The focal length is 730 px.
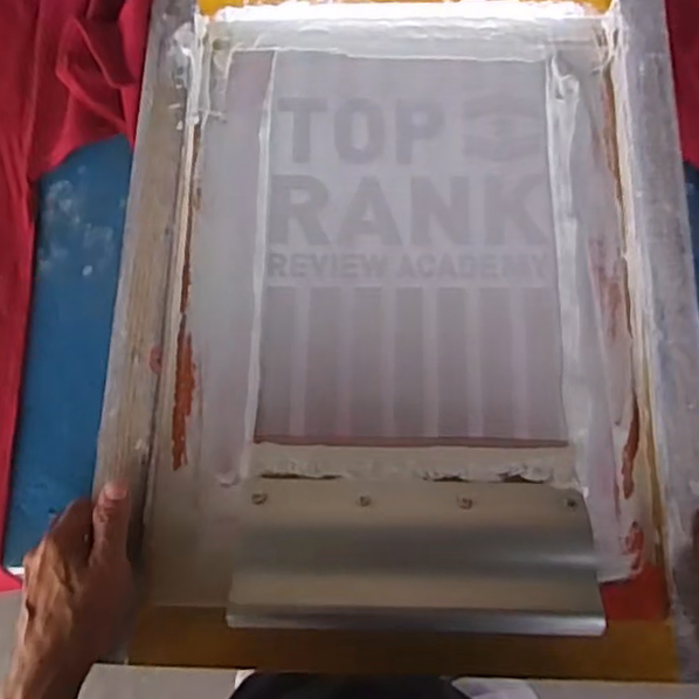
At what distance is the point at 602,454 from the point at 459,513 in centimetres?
13.1

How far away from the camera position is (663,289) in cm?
57.4

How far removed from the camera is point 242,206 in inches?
25.24

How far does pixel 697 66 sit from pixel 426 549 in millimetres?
491

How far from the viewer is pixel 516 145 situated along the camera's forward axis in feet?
2.118

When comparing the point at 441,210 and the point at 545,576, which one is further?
the point at 441,210

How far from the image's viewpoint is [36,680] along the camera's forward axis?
0.451m

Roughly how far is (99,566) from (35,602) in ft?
0.148

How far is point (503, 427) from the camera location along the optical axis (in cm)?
58.4

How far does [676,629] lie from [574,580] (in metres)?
0.083

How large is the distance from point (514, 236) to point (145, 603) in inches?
16.38

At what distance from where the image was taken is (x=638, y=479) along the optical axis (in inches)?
22.15

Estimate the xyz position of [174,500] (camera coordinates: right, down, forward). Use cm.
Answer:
(-13.7, 11.8, 57.0)

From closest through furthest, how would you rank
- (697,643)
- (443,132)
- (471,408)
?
(697,643) < (471,408) < (443,132)

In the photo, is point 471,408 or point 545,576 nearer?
point 545,576

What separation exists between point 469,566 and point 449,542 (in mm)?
21

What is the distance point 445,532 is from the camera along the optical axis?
20.59 inches

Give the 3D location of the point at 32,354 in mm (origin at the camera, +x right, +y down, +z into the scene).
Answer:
(-271, 4, 622)

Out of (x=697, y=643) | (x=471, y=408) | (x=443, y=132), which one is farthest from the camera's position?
(x=443, y=132)

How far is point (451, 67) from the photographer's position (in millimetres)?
674

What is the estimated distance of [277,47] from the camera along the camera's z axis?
688mm

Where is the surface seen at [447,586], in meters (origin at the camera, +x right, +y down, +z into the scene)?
(0.069, 0.167, 0.515)
